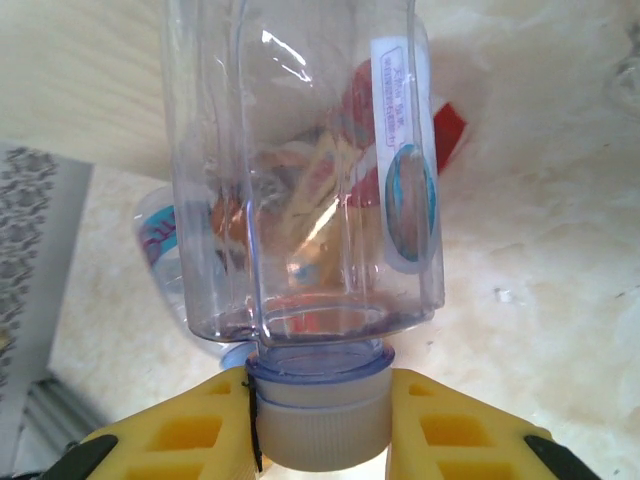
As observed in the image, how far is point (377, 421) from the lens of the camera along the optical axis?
2.97 inches

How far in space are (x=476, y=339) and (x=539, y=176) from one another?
9.8 centimetres

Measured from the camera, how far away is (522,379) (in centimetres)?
20.4

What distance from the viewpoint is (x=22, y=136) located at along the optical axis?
228 mm

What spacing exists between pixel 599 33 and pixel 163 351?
1.466ft

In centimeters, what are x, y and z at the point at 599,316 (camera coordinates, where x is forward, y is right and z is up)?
(18.8, 13.5, -3.5)

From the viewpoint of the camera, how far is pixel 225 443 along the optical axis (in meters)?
0.062

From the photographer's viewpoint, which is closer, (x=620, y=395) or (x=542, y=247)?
(x=620, y=395)

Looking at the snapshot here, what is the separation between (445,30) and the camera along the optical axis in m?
0.271

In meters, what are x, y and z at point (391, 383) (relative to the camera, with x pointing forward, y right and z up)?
(0.081, 0.015, -0.029)

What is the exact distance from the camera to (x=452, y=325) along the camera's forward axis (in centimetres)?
23.3

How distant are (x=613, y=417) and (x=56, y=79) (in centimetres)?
31.6

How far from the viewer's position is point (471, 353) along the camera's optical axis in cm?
22.3

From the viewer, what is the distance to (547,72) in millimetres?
223

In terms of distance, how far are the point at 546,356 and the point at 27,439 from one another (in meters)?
0.775

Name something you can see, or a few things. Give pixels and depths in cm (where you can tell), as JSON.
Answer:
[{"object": "blue label", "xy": [158, 249], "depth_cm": 32.6}, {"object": "clear plastic bottle", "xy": [300, 170]}]

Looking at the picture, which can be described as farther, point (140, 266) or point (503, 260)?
point (140, 266)

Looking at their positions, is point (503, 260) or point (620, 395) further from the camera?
point (503, 260)
